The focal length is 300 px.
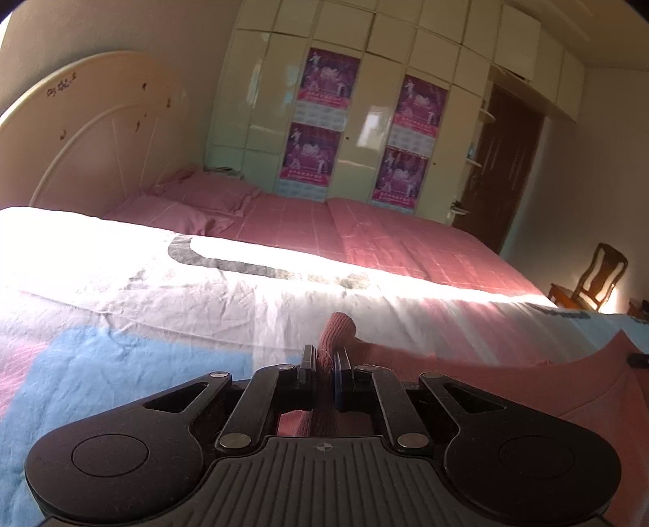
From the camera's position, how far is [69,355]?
6.16 inches

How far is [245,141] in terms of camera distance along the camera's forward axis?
2.032 meters

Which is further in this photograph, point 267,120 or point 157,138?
point 267,120

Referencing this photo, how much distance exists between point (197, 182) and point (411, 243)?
3.717ft

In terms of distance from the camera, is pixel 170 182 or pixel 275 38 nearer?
pixel 170 182

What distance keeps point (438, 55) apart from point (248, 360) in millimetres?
2532

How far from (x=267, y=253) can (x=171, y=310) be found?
0.155 metres

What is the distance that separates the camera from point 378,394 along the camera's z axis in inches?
3.29

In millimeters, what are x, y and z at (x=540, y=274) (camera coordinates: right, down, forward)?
(2275, -105, 2643)

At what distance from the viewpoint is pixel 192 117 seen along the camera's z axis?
1492 millimetres

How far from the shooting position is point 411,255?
1.147 m

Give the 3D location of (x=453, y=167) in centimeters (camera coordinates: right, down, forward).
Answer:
(108.3, -98.5, 229.0)

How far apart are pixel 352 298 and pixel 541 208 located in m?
3.389

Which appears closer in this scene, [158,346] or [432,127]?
[158,346]

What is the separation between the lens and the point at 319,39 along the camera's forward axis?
1.658 meters

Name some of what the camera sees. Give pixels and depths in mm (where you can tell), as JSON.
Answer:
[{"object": "sweater", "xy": [519, 386]}, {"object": "headboard", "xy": [93, 134], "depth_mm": 639}, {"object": "quilt", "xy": [102, 365], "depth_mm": 163}, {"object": "chair", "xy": [596, 280]}, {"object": "wardrobe", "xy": [365, 122], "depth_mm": 2041}, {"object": "pink bedspread", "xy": [365, 235], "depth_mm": 1253}]

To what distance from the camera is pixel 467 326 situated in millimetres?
335

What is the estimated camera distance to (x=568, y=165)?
2205 millimetres
